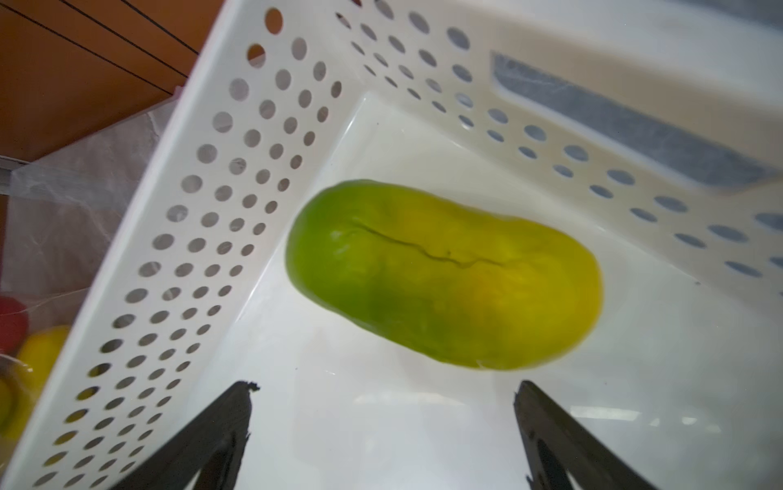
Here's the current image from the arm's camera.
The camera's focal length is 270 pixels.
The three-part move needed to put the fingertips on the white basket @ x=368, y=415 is 1 cm to the left, 6 cm down and 3 cm forward.
